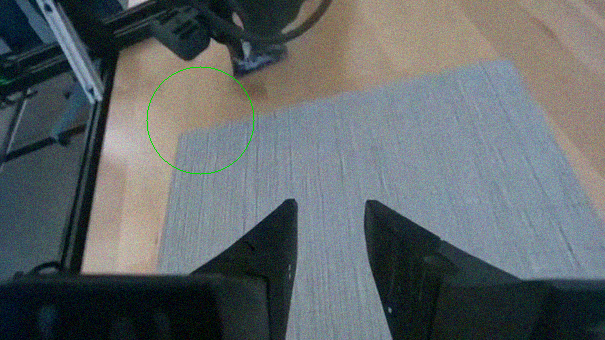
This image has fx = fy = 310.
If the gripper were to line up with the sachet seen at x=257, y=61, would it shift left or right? Left
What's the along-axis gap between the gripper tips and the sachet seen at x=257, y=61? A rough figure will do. About 12 in
